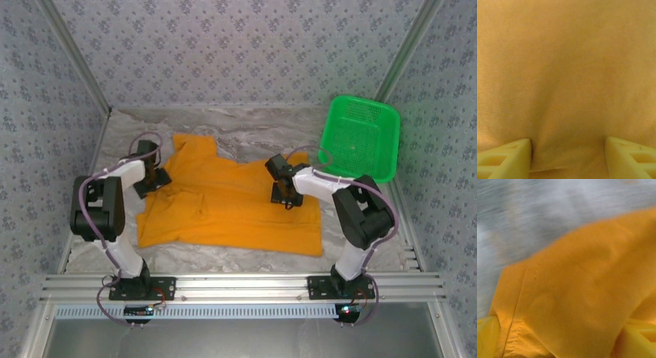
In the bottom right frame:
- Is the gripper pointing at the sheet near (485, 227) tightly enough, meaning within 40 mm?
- no
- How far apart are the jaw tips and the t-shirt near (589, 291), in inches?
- I'd put it at 1.2 in.
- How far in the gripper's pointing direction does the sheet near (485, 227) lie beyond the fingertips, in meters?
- 0.017 m more.
